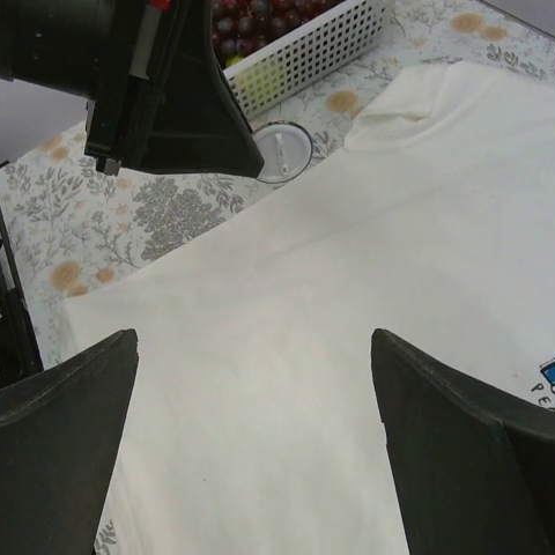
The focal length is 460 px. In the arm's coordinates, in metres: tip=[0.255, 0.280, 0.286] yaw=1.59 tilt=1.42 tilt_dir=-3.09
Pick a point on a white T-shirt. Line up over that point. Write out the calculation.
White T-shirt: at (460, 228)
Where the gripper would land: (331, 470)
Offset right in the picture ≈ 0.145 m
Offset up in the picture ≈ 0.217 m
Picture right, in the arm's axes = (cos(yaw), sin(yaw)) = (cos(1.59), sin(1.59)) = (-0.019, 1.000)
Picture up, in the arm's axes = (-sin(yaw), cos(yaw)) = (-1.000, -0.019)
Move = offset right · picture right + offset up · picture up = 0.145 · (-0.019, 1.000) + 0.217 · (-1.000, -0.019) = (-0.220, 0.141) m
Target = tip + move = (0.255, 0.280) + (-0.220, 0.141) = (0.035, 0.421) m
Distance to move = √((-0.220)² + 0.141²) = 0.261 m
Lined up already (within 0.02 m)? 0.261 ≥ 0.02, so no
